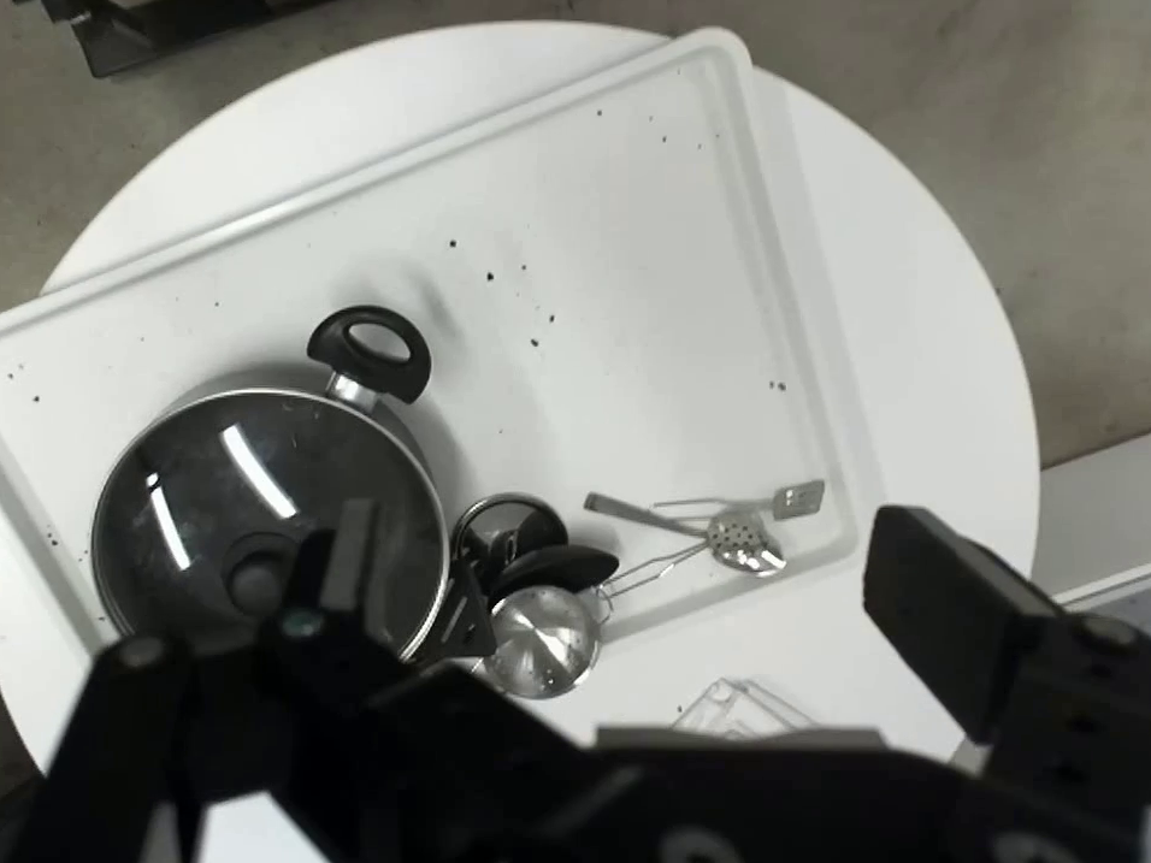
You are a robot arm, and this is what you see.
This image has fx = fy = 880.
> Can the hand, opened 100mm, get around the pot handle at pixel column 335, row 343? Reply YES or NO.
YES
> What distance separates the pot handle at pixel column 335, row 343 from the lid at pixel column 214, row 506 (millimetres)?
About 164mm
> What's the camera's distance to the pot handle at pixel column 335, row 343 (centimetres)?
About 58cm
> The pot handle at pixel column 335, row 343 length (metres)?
About 0.08m
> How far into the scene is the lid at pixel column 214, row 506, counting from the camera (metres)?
About 0.65m
